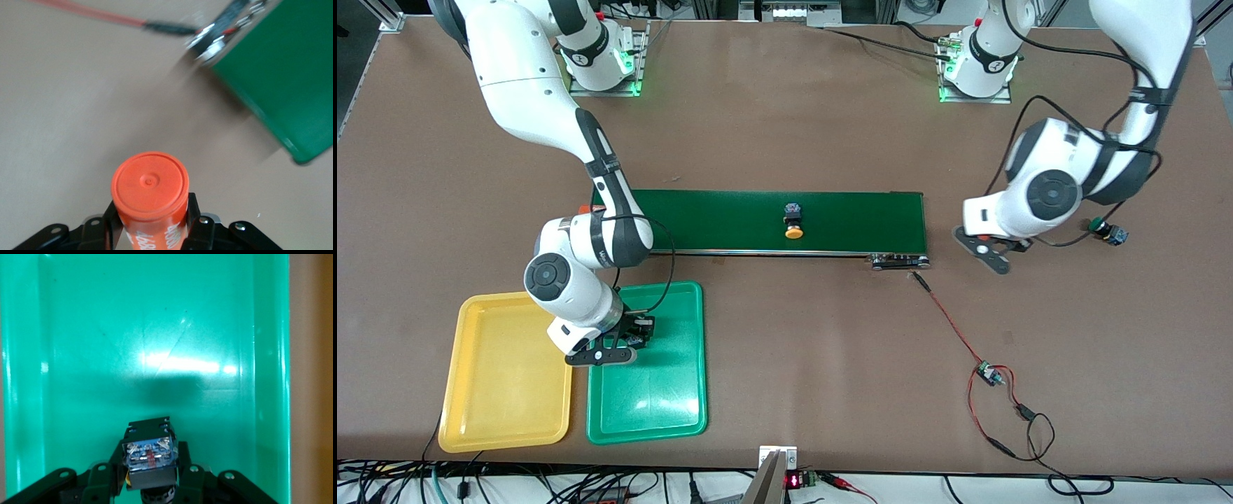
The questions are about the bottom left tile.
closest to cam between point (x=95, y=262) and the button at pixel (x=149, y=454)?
the button at pixel (x=149, y=454)

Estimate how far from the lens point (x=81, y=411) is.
approximately 20.2 centimetres

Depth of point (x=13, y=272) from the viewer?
approximately 18.4 centimetres

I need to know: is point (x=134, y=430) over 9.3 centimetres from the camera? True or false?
true

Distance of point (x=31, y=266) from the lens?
approximately 19.7 centimetres

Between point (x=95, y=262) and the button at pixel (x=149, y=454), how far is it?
approximately 18.8 centimetres

